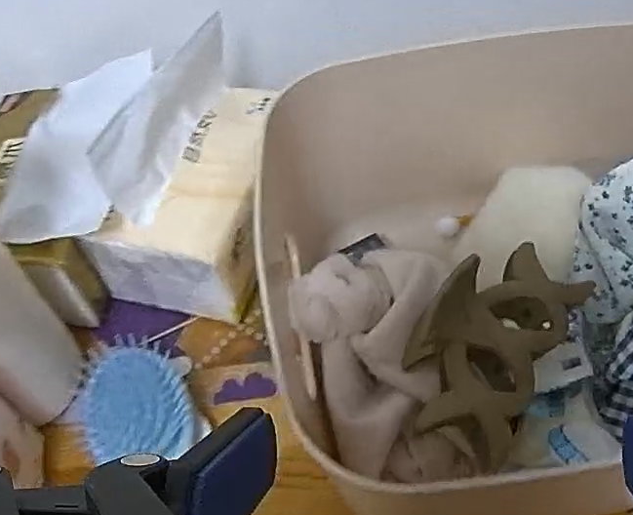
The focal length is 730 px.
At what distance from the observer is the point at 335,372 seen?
0.290 m

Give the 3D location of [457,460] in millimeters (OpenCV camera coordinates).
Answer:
(54, 80, 275)

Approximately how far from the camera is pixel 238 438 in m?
0.131

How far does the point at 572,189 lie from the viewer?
36.3 cm

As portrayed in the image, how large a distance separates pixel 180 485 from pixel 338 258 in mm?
199

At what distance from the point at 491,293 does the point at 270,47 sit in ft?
0.795

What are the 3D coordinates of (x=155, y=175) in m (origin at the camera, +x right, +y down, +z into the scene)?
(-0.082, -0.041, 0.360)

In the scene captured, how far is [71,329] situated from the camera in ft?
1.335

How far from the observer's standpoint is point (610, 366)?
0.931ft

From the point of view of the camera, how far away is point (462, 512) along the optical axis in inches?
9.45

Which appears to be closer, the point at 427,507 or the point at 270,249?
the point at 427,507

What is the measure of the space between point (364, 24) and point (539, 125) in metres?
0.134

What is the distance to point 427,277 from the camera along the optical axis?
29.5cm

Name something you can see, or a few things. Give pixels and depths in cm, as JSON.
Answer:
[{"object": "blue hairbrush", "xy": [132, 400], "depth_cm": 34.5}, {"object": "pinkish cloth", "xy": [356, 312], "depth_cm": 28.7}]

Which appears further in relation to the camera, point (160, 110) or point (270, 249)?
point (160, 110)

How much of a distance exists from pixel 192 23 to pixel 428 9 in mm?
144

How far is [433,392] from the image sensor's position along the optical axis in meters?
0.277

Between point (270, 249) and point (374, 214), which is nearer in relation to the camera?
point (270, 249)
